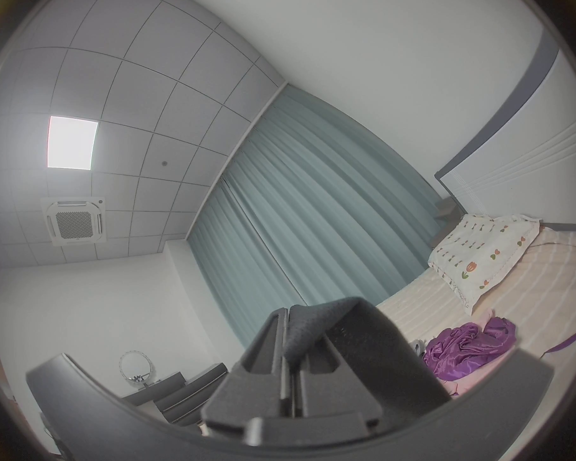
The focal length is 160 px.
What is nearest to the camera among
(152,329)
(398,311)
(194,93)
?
(398,311)

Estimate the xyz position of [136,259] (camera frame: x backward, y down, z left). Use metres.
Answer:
(-2.387, 0.567, 2.870)

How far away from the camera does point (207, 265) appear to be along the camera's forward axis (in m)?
2.729

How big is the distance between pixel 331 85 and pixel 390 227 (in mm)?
1332

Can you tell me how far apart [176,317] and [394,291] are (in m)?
3.188

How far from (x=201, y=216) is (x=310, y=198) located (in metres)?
2.109

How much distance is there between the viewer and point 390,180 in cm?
130.2

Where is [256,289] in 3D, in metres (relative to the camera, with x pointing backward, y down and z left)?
(-2.143, 0.797, 0.422)

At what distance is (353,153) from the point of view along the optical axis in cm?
144.3

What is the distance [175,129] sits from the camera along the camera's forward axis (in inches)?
56.13

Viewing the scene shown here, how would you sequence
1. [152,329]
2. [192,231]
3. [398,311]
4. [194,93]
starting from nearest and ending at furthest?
1. [398,311]
2. [194,93]
3. [152,329]
4. [192,231]

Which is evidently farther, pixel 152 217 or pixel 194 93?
pixel 152 217

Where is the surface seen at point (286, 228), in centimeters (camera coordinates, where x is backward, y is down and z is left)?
(-186.2, -1.8, 1.6)

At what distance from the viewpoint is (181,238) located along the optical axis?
298.4cm

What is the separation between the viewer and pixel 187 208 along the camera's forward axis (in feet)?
8.282

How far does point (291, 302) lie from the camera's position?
6.023 feet

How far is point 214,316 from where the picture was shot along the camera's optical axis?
2.475m

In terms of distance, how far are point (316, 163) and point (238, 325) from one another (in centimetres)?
263.4

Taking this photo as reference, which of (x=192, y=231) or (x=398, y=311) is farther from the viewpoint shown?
(x=192, y=231)

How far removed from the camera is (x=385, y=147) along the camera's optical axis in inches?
50.74

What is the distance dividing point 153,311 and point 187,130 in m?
2.789

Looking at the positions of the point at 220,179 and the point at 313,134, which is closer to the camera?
the point at 313,134

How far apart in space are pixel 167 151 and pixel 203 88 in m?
0.851
